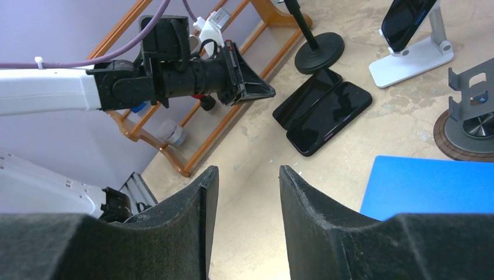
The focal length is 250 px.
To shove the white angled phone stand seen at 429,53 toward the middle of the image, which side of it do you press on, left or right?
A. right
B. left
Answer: A
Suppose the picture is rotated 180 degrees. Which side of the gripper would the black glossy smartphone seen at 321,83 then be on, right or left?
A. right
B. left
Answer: B
